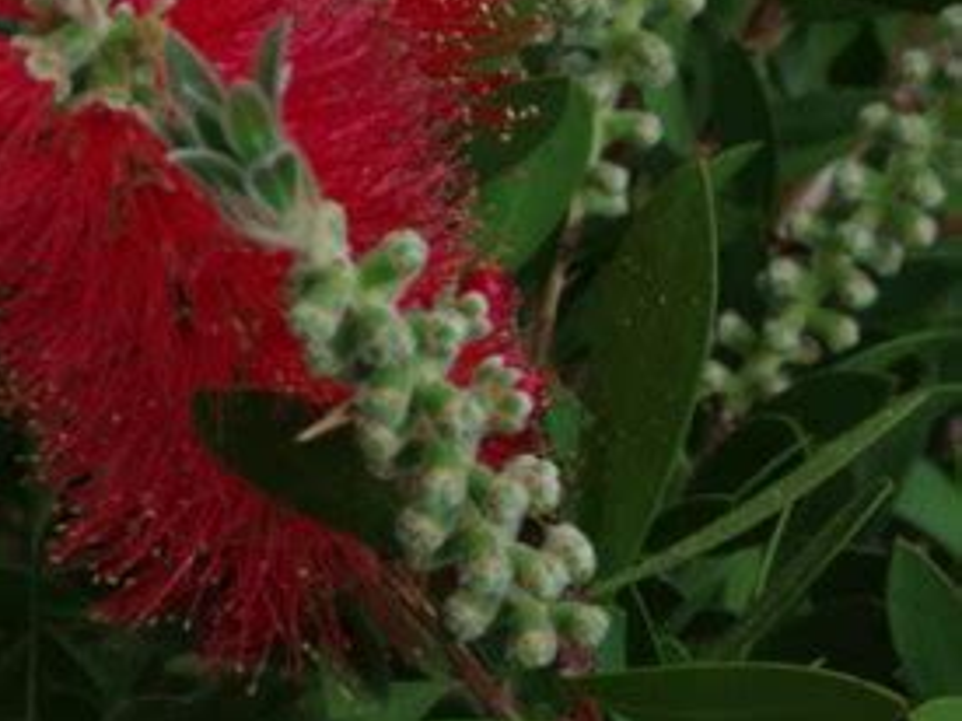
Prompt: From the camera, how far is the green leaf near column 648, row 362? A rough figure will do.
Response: ~562 mm.

